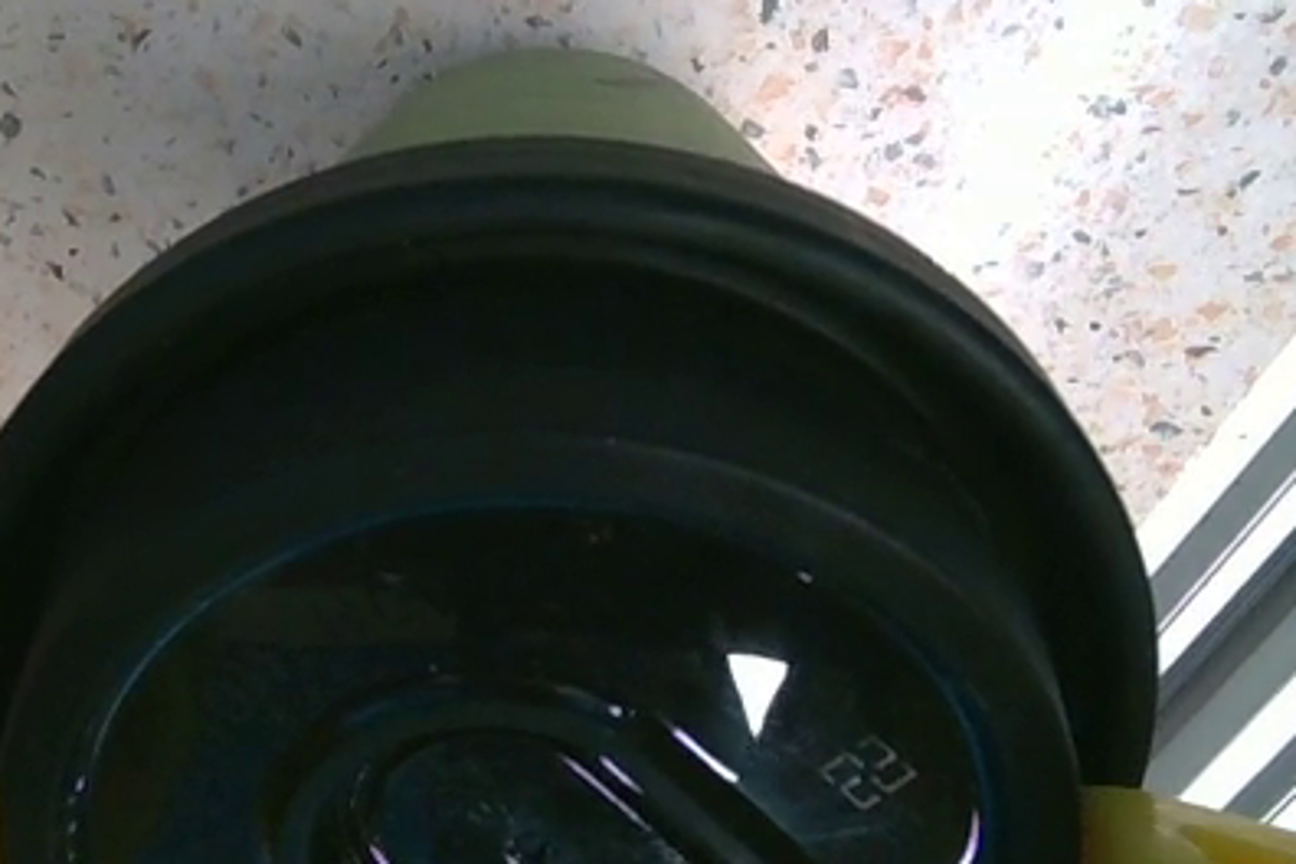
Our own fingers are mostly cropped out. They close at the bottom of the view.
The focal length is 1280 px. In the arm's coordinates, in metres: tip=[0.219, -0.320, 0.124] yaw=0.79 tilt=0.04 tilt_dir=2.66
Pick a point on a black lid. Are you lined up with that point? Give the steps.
Black lid: pixel (548, 577)
Going straight down, the gripper lands at: (530, 845)
Offset right in the image ≈ 0.002 m
Offset up in the image ≈ 0.027 m
Image right, in the arm's axes = (cos(yaw), sin(yaw)) = (cos(0.79), sin(0.79)) = (0.704, 0.710)
Image up, in the arm's axes = (-sin(yaw), cos(yaw)) = (-0.710, 0.704)
Move = offset right × image right + offset up × image up = 0.002 × (0.704, 0.710) + 0.027 × (-0.710, 0.704) = (-0.018, 0.020) m
Target = tip + move = (0.219, -0.320) + (-0.018, 0.020) = (0.201, -0.300) m
Length of the move = √((-0.018)² + 0.020²) = 0.027 m
Lined up (within 0.02 m)? 0.027 ≥ 0.02, so no
